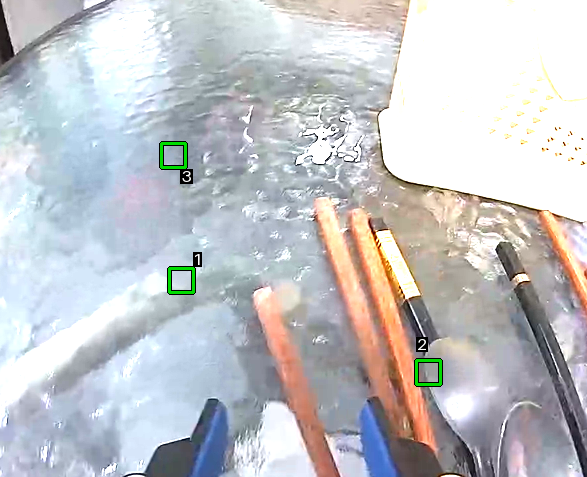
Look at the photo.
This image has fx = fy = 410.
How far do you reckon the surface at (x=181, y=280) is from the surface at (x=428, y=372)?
3.9 inches
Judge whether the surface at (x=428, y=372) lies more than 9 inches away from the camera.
no
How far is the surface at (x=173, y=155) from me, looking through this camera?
8.0 inches
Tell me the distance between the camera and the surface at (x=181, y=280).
6.1 inches
